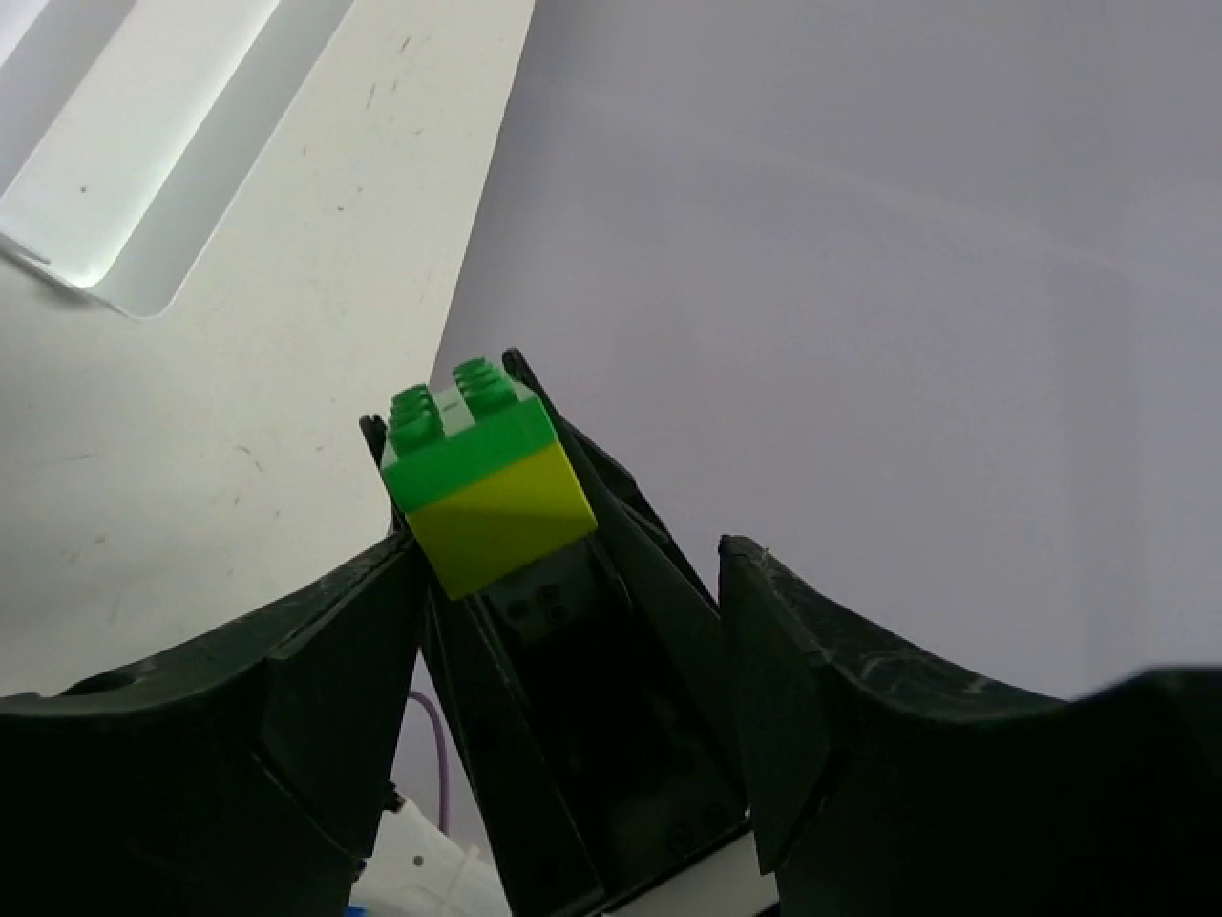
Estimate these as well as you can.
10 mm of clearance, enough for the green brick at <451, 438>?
no

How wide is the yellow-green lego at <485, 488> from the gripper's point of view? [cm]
roughly 3.0 cm

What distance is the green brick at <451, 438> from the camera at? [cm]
Approximately 13.1 cm.

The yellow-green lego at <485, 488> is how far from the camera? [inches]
Approximately 5.4 in.

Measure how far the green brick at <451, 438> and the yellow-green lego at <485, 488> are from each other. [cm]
Estimated: 1.1 cm.

